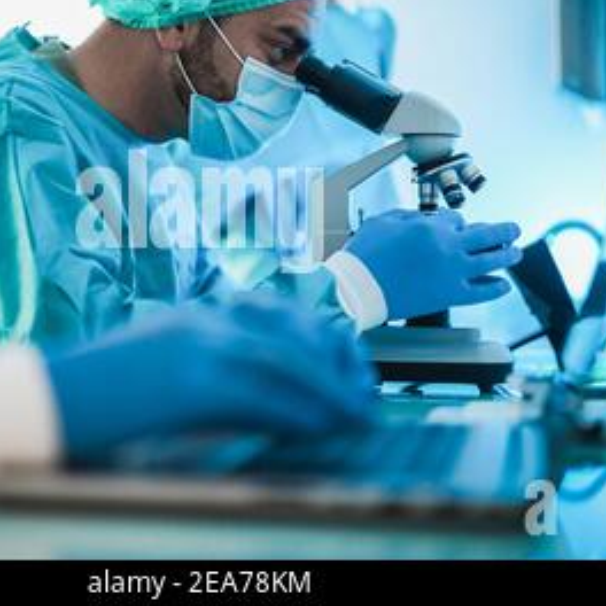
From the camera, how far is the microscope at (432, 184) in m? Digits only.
1.90

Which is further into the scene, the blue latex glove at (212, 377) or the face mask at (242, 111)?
face mask

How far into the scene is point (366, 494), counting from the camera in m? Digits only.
1.18

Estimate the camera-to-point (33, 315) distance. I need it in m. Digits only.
1.70

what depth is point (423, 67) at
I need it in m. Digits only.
2.08

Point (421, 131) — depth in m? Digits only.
1.87

